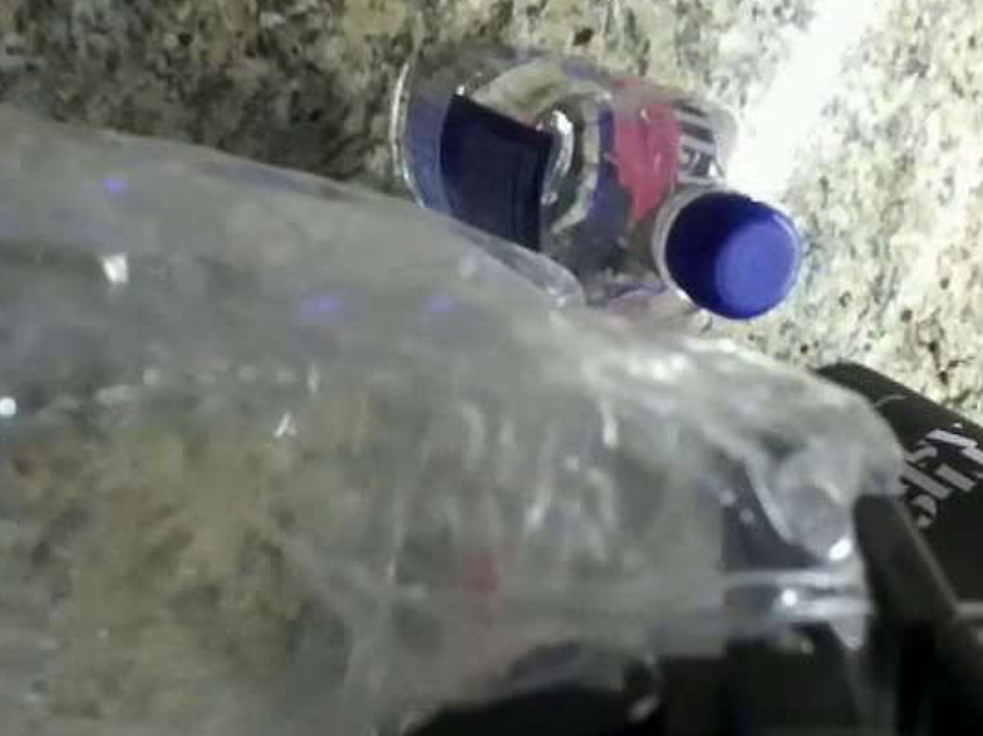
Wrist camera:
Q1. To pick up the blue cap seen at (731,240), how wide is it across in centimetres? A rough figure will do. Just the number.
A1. 3

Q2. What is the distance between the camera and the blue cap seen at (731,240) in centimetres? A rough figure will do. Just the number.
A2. 33

